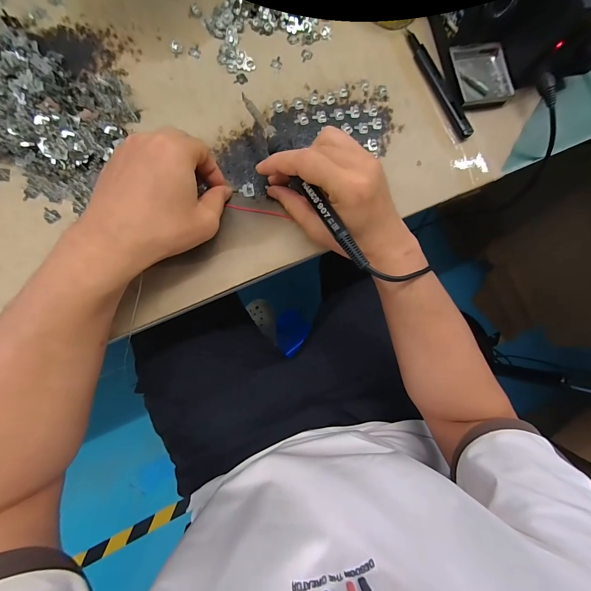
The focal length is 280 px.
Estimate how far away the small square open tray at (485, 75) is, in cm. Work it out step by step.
Edges: (475, 44), (490, 106)
Actual size ~ 7.4 cm
Size in the image = sqrt((490 - 475)**2 + (106 - 44)**2) = 64 px
Distance from the camera = focal length * actual size / size in the image = 280 * 7.4 / 64 = 32.4 cm
